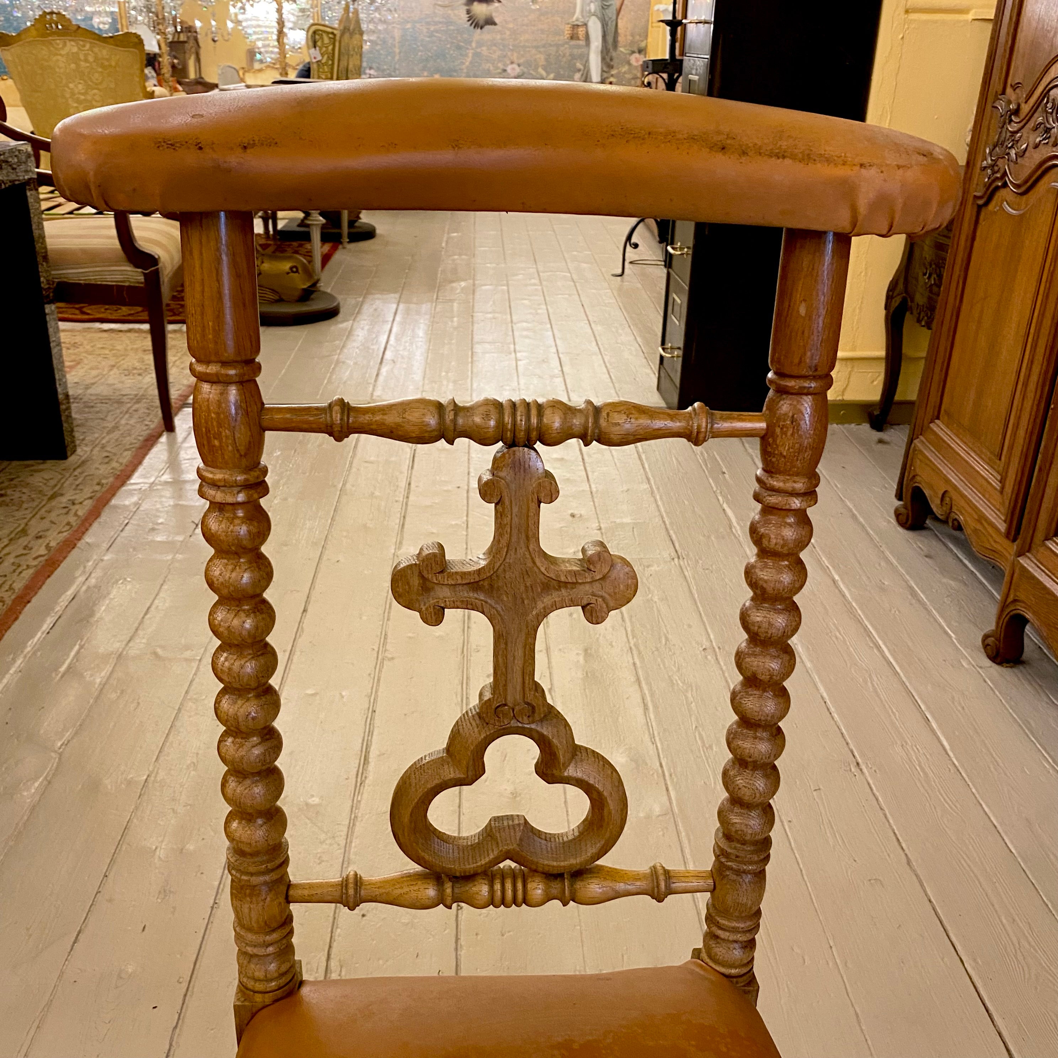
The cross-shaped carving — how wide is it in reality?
13.9 cm

